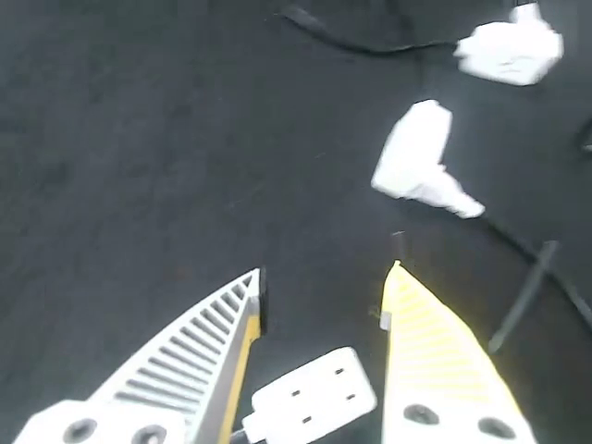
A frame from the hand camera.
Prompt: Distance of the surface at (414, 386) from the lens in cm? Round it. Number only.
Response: 8

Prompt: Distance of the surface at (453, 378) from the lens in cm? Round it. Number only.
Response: 8

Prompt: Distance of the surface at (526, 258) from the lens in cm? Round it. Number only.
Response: 25

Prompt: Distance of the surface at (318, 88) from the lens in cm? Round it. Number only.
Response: 28

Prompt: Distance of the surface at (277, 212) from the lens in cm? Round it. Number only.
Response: 24

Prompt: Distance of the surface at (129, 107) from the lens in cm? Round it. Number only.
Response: 26

